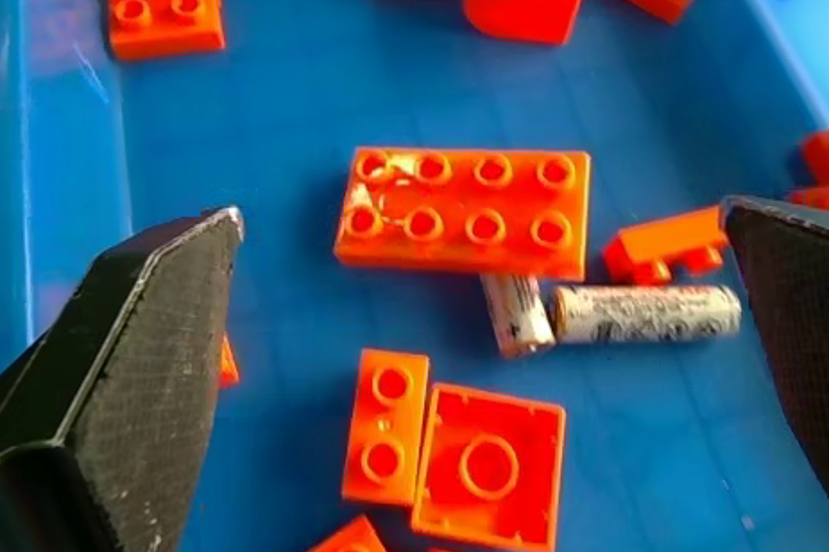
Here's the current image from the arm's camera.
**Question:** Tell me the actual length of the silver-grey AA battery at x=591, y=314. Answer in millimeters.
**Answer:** 49 millimeters

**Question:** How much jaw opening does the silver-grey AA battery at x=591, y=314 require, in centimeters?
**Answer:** 1.3 centimeters

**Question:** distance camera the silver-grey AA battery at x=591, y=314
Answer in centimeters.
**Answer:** 17.6 centimeters

